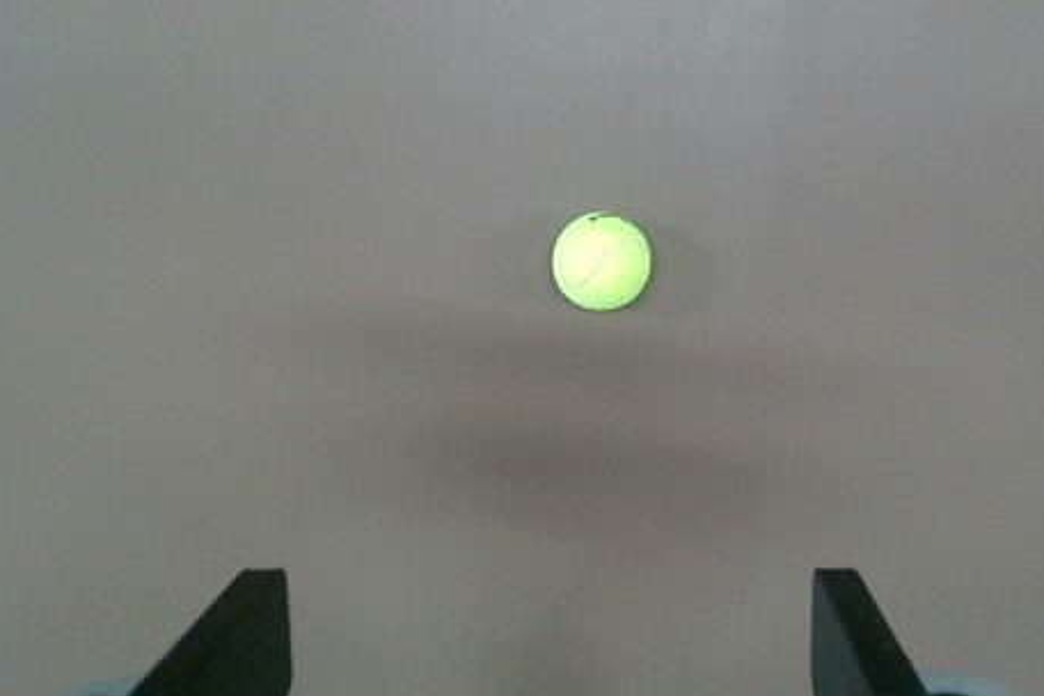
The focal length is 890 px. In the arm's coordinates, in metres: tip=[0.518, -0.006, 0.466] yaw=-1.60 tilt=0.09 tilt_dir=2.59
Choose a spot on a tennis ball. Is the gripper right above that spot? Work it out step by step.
Tennis ball: at (598, 259)
Where the gripper would land: (623, 232)
Error right in the image ≈ -0.016 m
Error up in the image ≈ -0.017 m
Image right, in the arm's axes = (cos(yaw), sin(yaw)) = (cos(-1.60), sin(-1.60)) = (-0.029, -1.000)
Image up, in the arm's axes = (-sin(yaw), cos(yaw)) = (1.000, -0.029)
Move = error right × image right + error up × image up = -0.016 × (-0.029, -1.000) + (-0.017) × (1.000, -0.029) = (-0.017, 0.016) m
Goal = tip + move = (0.518, -0.006) + (-0.017, 0.016) = (0.501, 0.010) m
Length of the move = √((-0.017)² + 0.016²) = 0.023 m
Lined up (within 0.02 m)? 0.023 ≥ 0.02, so no
